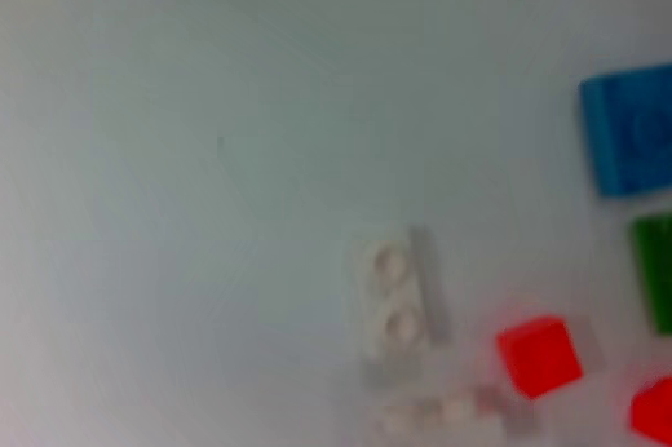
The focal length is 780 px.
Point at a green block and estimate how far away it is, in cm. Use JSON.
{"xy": [650, 230], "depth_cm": 20.8}
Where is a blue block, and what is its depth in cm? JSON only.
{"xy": [627, 105], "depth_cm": 20.8}
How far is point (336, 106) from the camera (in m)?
0.211
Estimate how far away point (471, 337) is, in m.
0.210
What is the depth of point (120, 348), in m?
0.201
